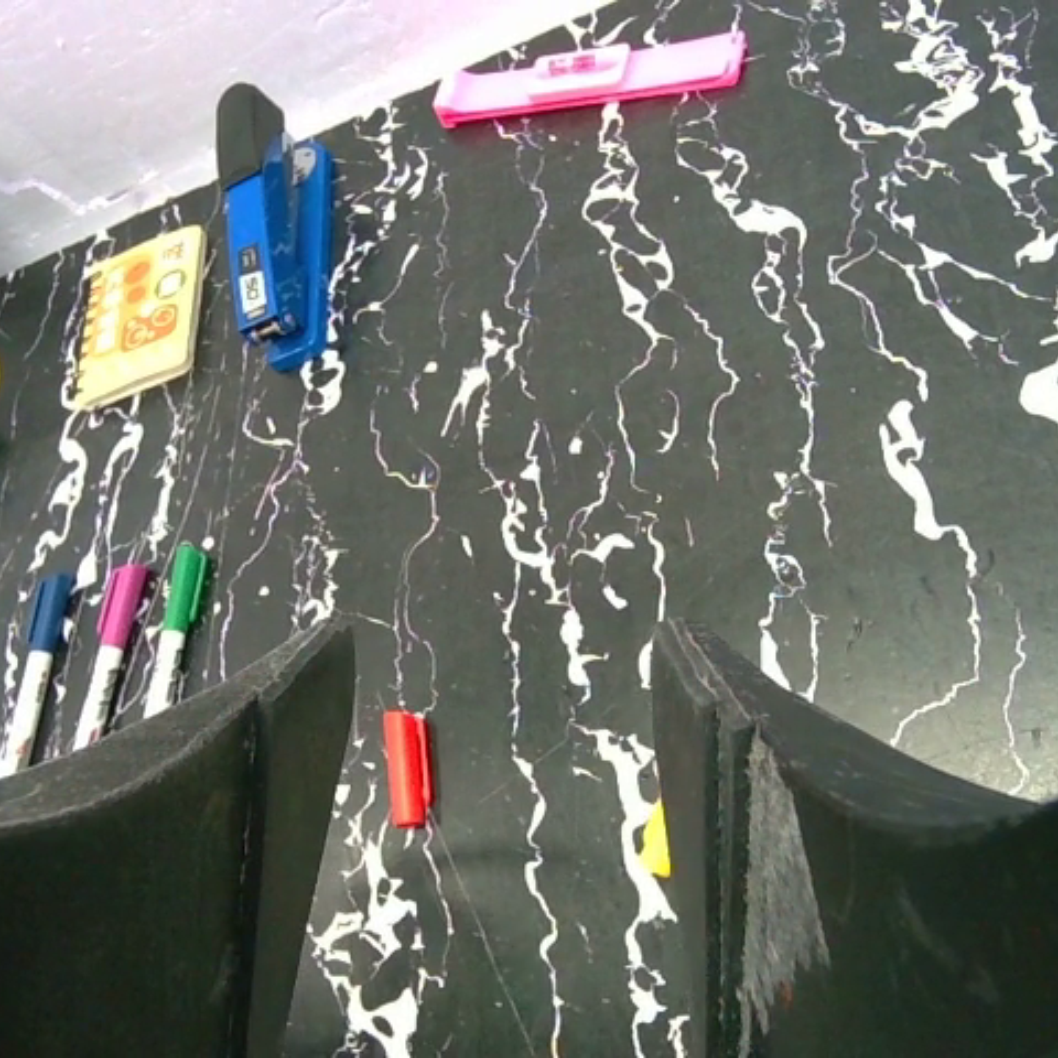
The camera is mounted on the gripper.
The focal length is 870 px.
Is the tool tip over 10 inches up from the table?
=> no
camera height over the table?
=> 11.2 inches
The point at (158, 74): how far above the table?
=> 2.2 inches
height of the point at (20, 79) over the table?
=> 3.3 inches
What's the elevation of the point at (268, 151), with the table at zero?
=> 1.7 inches
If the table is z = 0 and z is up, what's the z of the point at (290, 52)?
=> 1.4 inches
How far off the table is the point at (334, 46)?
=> 1.1 inches
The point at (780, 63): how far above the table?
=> 0.0 inches
